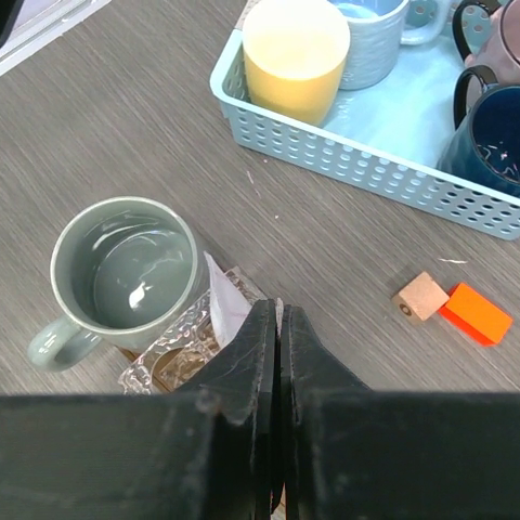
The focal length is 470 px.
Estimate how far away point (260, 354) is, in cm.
10.0
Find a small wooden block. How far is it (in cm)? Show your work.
Position in the image: (420, 298)
Edges: (403, 314), (436, 284)
Apparent size = √((436 − 403)² + (314 − 284)²) = 45 px
True size ≈ 3.5 cm
Distance = focal length × true size / apparent size = 470 × 3.5 / 45 = 36.6 cm
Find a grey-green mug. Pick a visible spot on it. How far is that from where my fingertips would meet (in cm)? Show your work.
Where the fingertips would meet: pixel (277, 314), depth ≈ 14.9 cm
Grey-green mug: pixel (127, 265), depth ≈ 37.2 cm
Forward = object depth − fingertip depth = 37.2 − 14.9 = 22.3 cm
Right of the fingertips ≈ -12.4 cm
Down from the fingertips ≈ -1.3 cm
Total distance = √(forward² + right² + down²) = √(22.3² + (-12.4)² + (-1.3)²) = 25.5 cm
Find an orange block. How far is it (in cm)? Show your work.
Position in the image: (468, 309)
Edges: (449, 296), (503, 335)
Apparent size = √((503 − 449)² + (335 − 296)²) = 67 px
True size ≈ 5.1 cm
Distance = focal length × true size / apparent size = 470 × 5.1 / 67 = 35.8 cm
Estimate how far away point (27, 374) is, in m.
0.380
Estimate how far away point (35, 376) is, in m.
0.379
